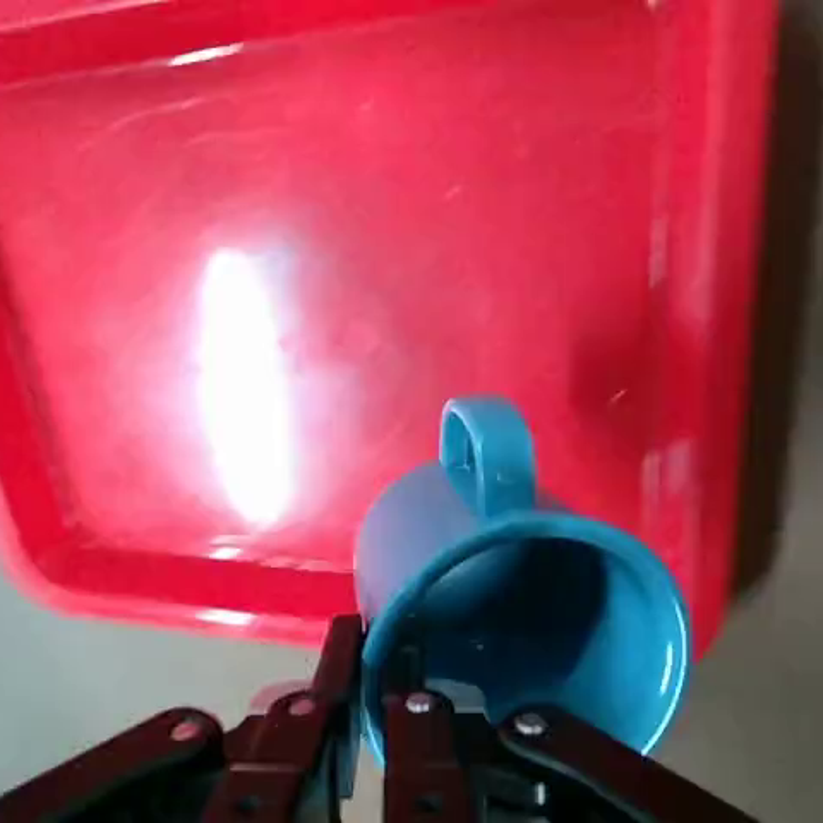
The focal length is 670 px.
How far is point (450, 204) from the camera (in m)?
0.236
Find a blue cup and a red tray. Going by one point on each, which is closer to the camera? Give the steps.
Blue cup: pixel (530, 600), depth ≈ 19.2 cm
Red tray: pixel (206, 244), depth ≈ 26.7 cm
Comparison: 19.2 < 26.7
Closer: blue cup
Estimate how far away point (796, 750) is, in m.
0.282
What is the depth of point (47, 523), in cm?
33.4
